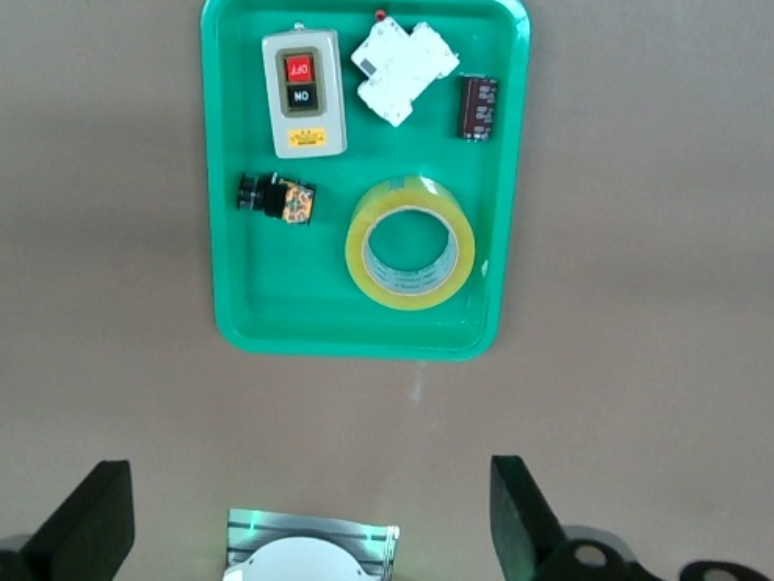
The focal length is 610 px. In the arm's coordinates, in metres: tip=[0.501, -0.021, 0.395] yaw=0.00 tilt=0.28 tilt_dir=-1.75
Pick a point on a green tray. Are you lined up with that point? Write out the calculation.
Green tray: at (229, 171)
Spot straight below the gripper: (362, 150)
Error right in the picture ≈ -0.115 m
Error up in the picture ≈ -0.012 m
Picture right, in the arm's axes = (cos(yaw), sin(yaw)) = (cos(0.00), sin(0.00)) = (1.000, 0.000)
Picture up, in the arm's axes = (-sin(yaw), cos(yaw)) = (0.000, 1.000)
Move = error right × picture right + error up × picture up = -0.115 × (1.000, 0.000) + (-0.012) × (0.000, 1.000) = (-0.115, -0.012) m
Goal = tip + move = (0.501, -0.021) + (-0.115, -0.012) = (0.386, -0.033) m
Length of the move = √((-0.115)² + (-0.012)²) = 0.116 m
Lined up (within 0.02 m)? 0.116 ≥ 0.02, so no
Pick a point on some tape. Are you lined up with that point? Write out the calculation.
Tape: at (411, 241)
Spot straight below the gripper: (362, 150)
Error right in the picture ≈ 0.045 m
Error up in the picture ≈ -0.086 m
Picture right, in the arm's axes = (cos(yaw), sin(yaw)) = (cos(0.00), sin(0.00)) = (1.000, 0.000)
Picture up, in the arm's axes = (-sin(yaw), cos(yaw)) = (0.000, 1.000)
Move = error right × picture right + error up × picture up = 0.045 × (1.000, 0.000) + (-0.086) × (0.000, 1.000) = (0.045, -0.086) m
Goal = tip + move = (0.501, -0.021) + (0.045, -0.086) = (0.546, -0.107) m
Length of the move = √(0.045² + (-0.086)²) = 0.097 m
Lined up (within 0.02 m)? 0.097 ≥ 0.02, so no
